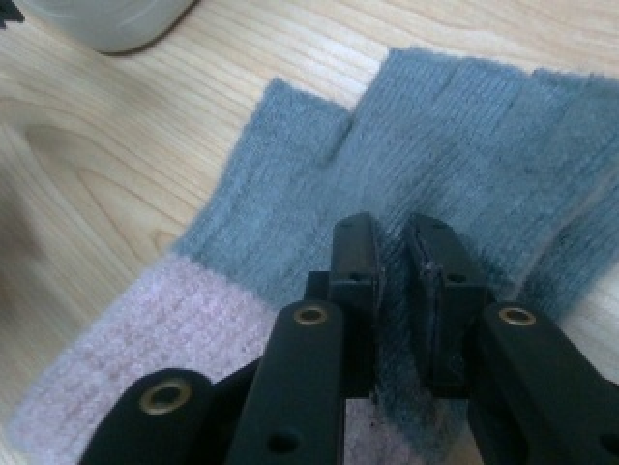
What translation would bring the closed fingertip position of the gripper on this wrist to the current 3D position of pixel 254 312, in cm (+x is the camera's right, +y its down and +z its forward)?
(-3.3, 1.5, 0.2)

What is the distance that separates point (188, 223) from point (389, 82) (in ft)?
0.278

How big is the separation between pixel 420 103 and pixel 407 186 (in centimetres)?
3.3

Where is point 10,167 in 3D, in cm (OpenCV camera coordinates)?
(-12.5, -2.7, 18.7)

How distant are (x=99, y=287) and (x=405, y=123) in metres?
0.119

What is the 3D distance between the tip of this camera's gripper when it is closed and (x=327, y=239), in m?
0.015

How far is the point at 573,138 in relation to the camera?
0.331ft

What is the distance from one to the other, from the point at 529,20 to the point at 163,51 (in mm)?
150

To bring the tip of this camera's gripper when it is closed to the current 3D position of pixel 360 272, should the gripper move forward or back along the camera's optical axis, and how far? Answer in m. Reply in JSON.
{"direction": "back", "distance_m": 0.032}

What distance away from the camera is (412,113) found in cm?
13.1

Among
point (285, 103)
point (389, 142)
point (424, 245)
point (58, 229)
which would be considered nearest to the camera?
point (424, 245)

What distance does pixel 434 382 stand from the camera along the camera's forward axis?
0.257 feet

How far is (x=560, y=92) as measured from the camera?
0.109 meters

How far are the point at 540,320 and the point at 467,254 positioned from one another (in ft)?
0.062

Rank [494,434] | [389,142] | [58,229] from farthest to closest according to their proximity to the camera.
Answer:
[58,229] > [389,142] > [494,434]

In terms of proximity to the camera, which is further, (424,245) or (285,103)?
(285,103)

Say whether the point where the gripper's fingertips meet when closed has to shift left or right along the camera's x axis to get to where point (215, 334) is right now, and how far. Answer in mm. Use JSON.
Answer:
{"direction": "left", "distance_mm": 43}

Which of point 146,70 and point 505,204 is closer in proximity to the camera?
point 505,204

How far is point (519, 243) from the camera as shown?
0.318ft

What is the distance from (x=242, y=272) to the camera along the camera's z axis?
124 mm

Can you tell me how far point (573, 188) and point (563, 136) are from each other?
16 mm

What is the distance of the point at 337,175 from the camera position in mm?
128

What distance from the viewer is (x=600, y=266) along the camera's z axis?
3.65 inches

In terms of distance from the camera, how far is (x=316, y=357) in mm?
62

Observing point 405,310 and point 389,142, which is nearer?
point 405,310

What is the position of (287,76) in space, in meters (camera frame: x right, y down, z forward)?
(-0.008, -0.061, 0.166)

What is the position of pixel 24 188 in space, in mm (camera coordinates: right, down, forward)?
(-115, -18, 181)
